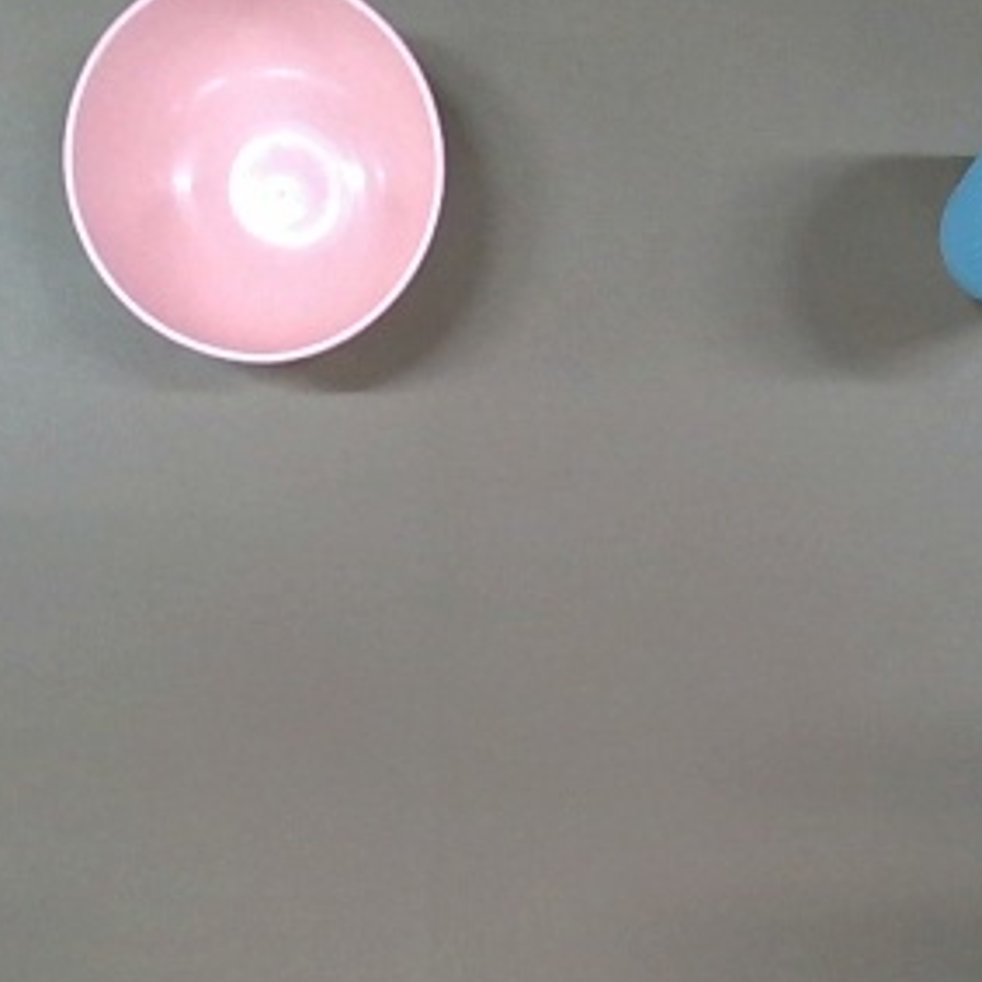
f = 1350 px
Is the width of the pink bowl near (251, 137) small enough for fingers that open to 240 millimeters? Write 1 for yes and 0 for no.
1
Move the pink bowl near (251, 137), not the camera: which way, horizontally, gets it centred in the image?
Right.
